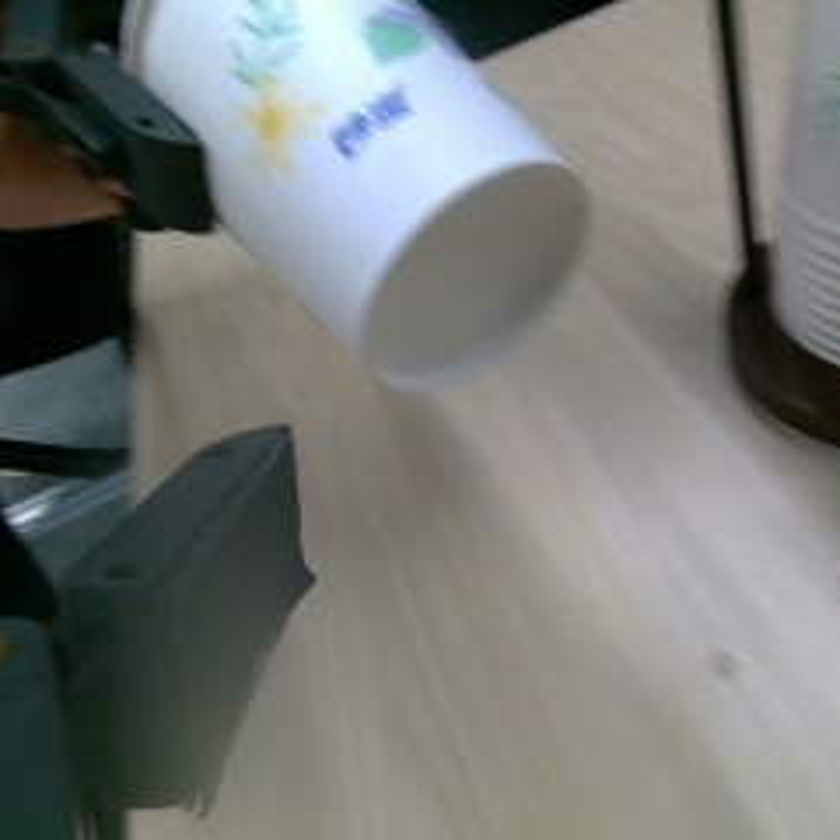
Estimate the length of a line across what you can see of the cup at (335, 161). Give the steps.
Real size ≈ 5.6 cm
Edges: (242, 248), (458, 47)
Size in pixels = √((458 − 242)² + (248 − 47)²) = 295 px
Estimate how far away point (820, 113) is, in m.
0.17
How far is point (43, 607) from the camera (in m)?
0.47
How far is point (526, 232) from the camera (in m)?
0.14
